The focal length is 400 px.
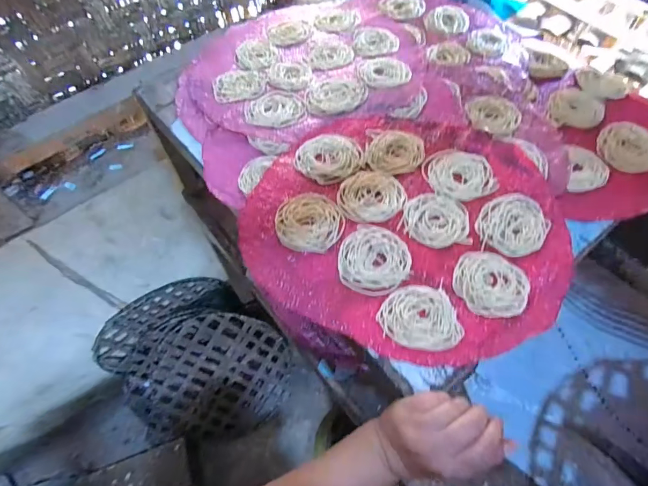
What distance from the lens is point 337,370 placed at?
23.75 inches

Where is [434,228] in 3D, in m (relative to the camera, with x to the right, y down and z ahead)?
(0.124, -0.016, 0.446)

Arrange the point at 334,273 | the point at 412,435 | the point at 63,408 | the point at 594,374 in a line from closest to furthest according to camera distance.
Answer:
the point at 412,435, the point at 334,273, the point at 594,374, the point at 63,408

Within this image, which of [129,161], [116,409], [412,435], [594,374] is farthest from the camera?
[116,409]

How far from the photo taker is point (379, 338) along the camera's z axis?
1.274ft

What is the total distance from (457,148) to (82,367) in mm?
1142

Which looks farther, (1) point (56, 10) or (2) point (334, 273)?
(1) point (56, 10)

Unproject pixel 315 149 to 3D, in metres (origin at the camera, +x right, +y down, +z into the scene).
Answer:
(-0.011, -0.118, 0.505)

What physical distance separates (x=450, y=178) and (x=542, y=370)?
0.339m

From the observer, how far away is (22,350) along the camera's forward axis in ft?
3.122

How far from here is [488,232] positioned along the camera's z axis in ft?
1.451

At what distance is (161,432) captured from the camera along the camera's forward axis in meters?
1.219

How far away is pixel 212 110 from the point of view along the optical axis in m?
0.562

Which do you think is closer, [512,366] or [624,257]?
[512,366]

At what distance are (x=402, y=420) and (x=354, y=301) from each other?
4.76 inches

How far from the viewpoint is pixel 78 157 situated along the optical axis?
2.711 feet

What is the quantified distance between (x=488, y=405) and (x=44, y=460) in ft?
4.421

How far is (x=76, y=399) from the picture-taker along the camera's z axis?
3.862 ft

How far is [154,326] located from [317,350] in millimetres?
769

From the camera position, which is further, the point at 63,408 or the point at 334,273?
the point at 63,408

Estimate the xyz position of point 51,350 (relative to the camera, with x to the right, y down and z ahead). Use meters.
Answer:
(-0.696, 0.274, 1.015)

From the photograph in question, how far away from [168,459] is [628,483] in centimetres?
113.2

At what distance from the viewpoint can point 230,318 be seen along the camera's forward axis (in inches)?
48.46
